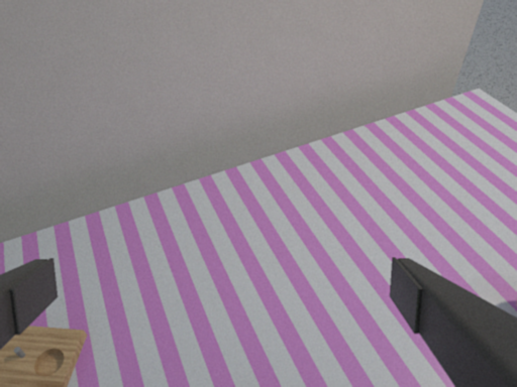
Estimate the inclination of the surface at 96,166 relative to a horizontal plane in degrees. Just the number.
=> 90
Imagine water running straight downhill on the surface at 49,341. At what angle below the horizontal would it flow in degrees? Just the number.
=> 0
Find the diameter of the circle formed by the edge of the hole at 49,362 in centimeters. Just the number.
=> 3.1
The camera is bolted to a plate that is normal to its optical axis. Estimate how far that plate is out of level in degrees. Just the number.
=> 44
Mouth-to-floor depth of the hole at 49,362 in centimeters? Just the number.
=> 1.1
